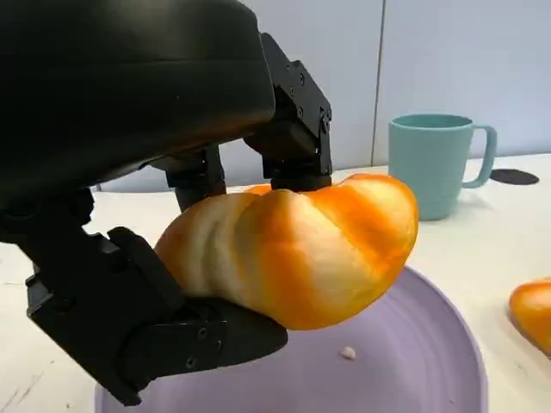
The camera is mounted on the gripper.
Of point 405,44 and point 376,359, the one sitting further away is point 405,44.
Of point 235,385 and point 504,335, the camera is closer to point 235,385.
Along the camera's viewing axis, point 417,366 is 0.191 m out.
The direct distance between point 405,44 and point 343,85 works out to 0.091 m.
The camera's distance to point 380,354 comes out to 0.202 m.
